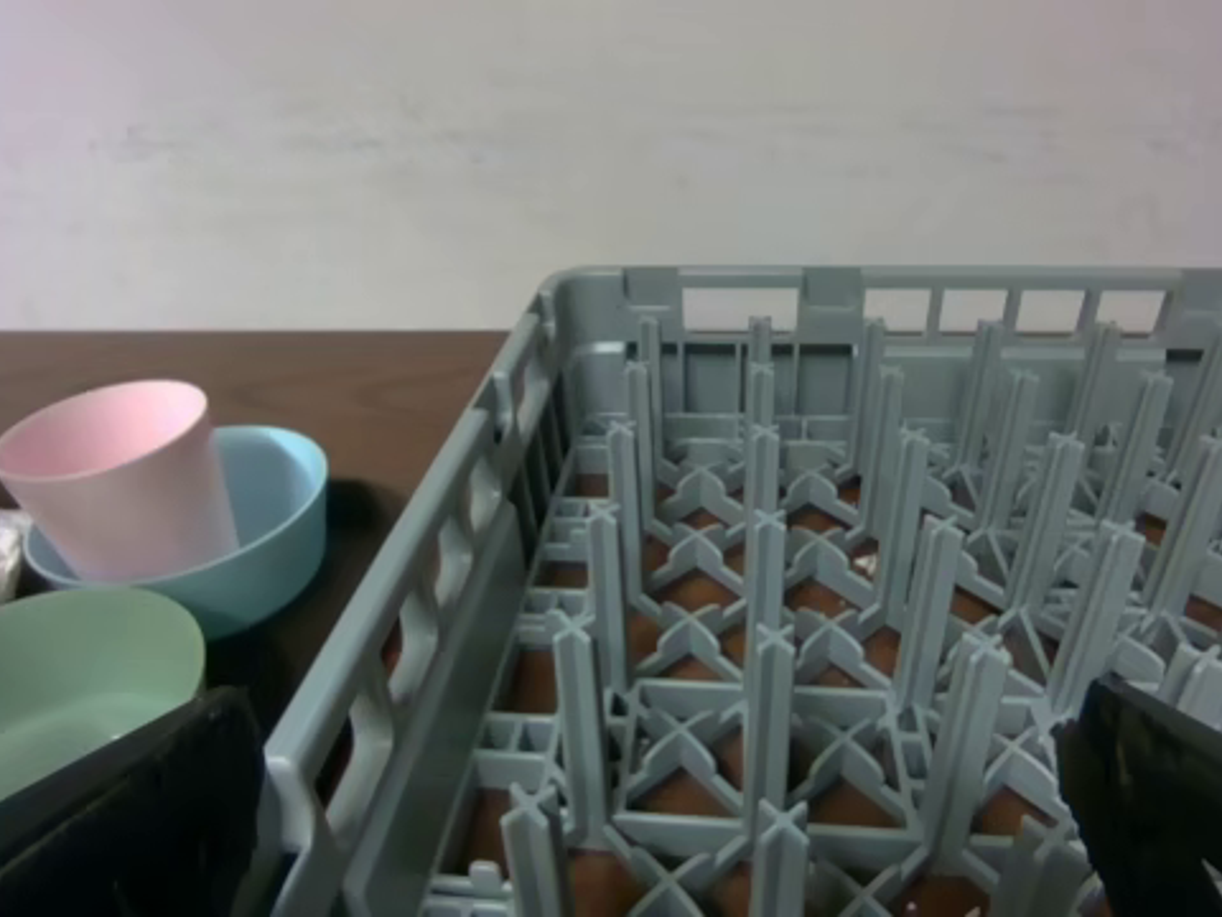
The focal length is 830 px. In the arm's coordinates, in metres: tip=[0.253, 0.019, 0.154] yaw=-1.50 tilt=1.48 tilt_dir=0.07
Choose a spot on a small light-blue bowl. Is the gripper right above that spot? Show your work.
Small light-blue bowl: at (240, 587)
Spot straight below the gripper: below the image
Error right in the image ≈ -0.175 m
Error up in the image ≈ 0.199 m
Image right, in the arm's axes = (cos(yaw), sin(yaw)) = (cos(-1.50), sin(-1.50)) = (0.071, -0.997)
Image up, in the arm's axes = (-sin(yaw), cos(yaw)) = (0.997, 0.071)
Move = error right · image right + error up · image up = -0.175 · (0.071, -0.997) + 0.199 · (0.997, 0.071) = (0.186, 0.189) m
Goal = tip + move = (0.253, 0.019) + (0.186, 0.189) = (0.439, 0.208) m
Length of the move = √(0.186² + 0.189²) = 0.265 m
Lined up (within 0.02 m)? 0.265 ≥ 0.02, so no
